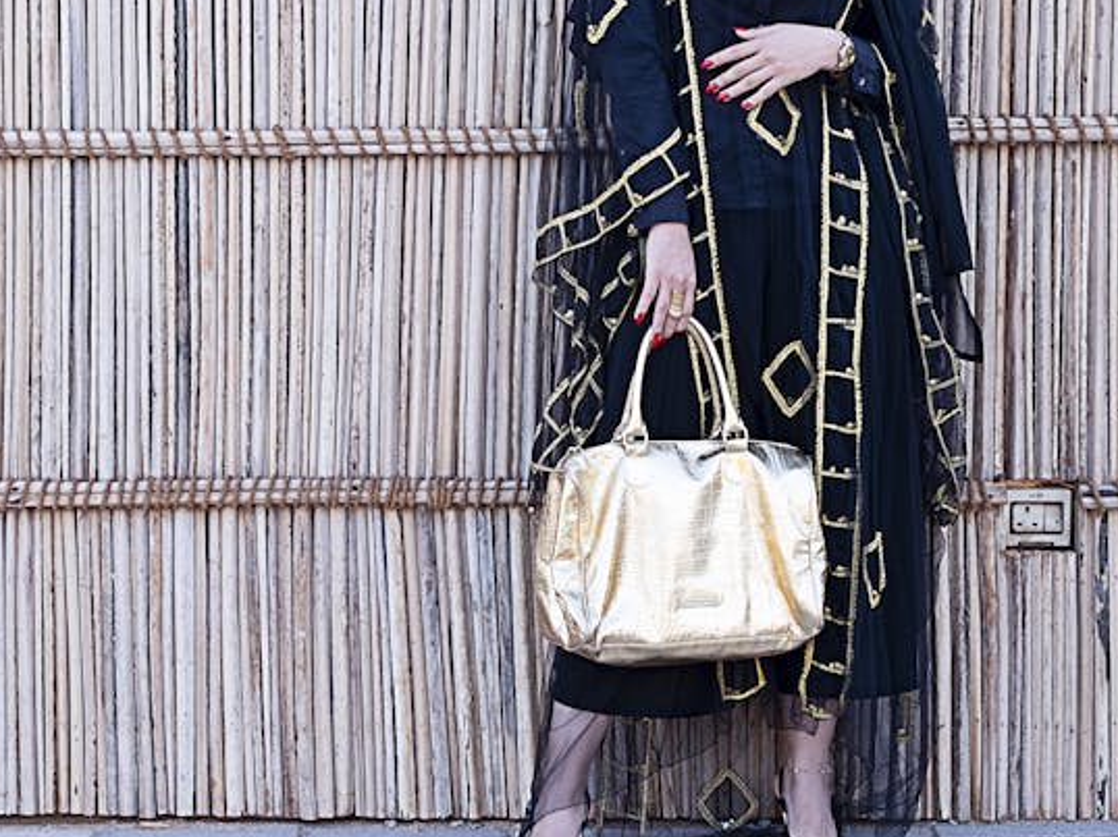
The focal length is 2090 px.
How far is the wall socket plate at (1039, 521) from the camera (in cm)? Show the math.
Edges: (1003, 517), (1075, 517)
Physical span ≈ 10.5 cm
Apparent span = 1075 − 1003 = 72 px
Depth = focal length × physical span ÷ apparent span = 2090 × 10.5 ÷ 72 = 304.8 cm
